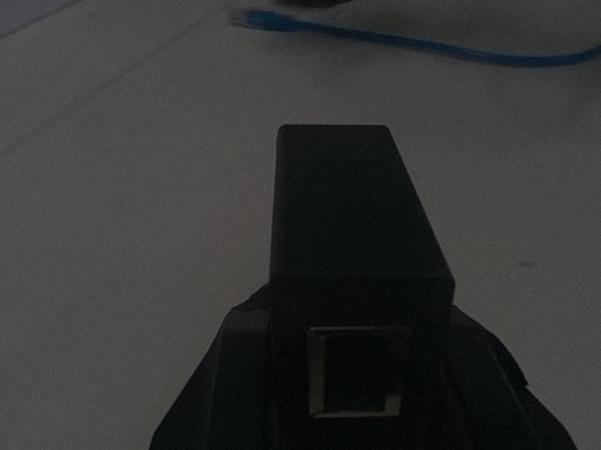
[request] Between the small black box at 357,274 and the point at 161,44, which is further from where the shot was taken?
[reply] The point at 161,44
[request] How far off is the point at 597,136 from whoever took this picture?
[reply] 281mm
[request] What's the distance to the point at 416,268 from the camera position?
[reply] 63mm
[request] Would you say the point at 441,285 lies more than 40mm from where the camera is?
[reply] Yes
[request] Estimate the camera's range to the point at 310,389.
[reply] 66mm
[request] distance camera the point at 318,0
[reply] 319mm
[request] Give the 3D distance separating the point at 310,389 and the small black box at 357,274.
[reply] 16mm
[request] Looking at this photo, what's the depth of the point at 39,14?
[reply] 341mm
